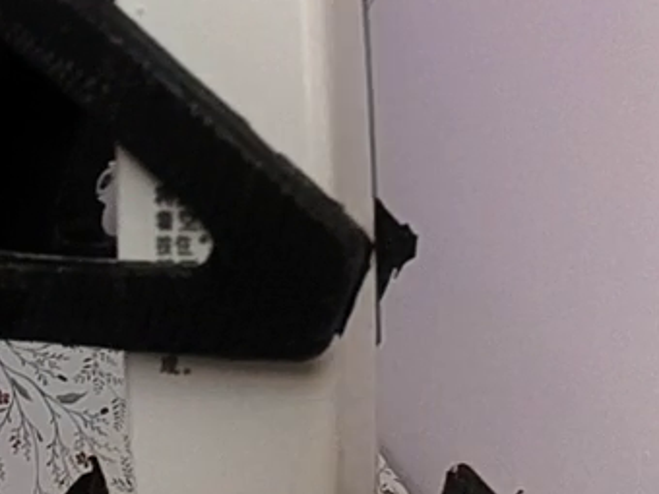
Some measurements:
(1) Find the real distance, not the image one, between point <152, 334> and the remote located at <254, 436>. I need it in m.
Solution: Somewhere around 0.019m.
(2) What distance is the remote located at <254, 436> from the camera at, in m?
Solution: Roughly 0.077m.
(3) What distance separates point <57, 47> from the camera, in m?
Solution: It's 0.062m away.
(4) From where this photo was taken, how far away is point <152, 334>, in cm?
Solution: Point <152, 334> sits about 6.8cm away.
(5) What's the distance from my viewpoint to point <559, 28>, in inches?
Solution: Estimated at 23.4in.
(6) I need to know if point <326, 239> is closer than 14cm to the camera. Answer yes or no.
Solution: yes
